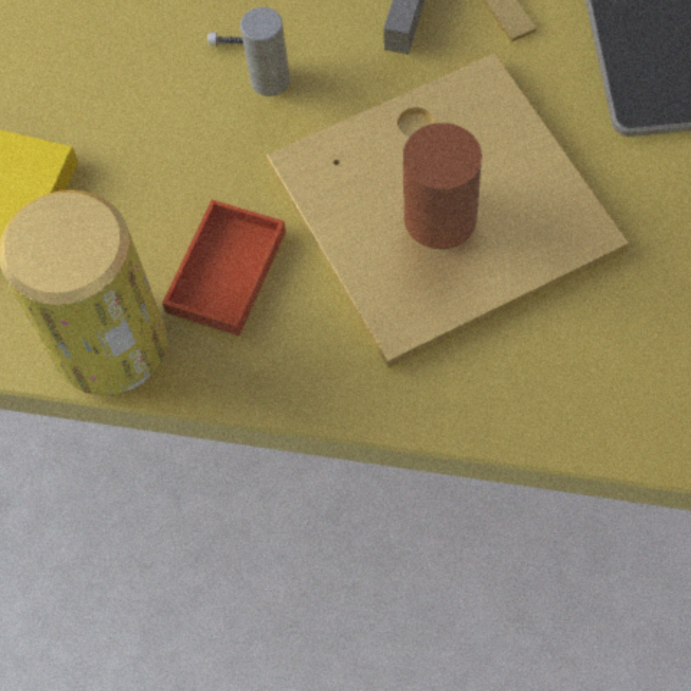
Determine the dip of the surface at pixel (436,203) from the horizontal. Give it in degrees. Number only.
90
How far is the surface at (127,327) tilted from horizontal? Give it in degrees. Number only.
90
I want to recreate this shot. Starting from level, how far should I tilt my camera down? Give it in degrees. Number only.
64
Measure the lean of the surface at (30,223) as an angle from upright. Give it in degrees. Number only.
90
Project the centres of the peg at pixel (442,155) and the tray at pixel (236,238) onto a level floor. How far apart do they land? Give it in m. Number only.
0.132
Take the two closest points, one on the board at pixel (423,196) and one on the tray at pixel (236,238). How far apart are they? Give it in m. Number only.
0.012
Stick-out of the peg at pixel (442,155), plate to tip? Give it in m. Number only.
0.066
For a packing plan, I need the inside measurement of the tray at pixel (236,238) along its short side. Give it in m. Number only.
0.042
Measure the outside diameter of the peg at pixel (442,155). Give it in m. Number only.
0.044
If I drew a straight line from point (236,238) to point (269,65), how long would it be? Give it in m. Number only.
0.112
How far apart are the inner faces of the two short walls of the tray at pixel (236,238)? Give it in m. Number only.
0.070
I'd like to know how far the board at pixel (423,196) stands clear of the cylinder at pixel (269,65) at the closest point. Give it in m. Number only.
0.044
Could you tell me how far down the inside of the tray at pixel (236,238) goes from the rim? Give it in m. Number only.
0.010
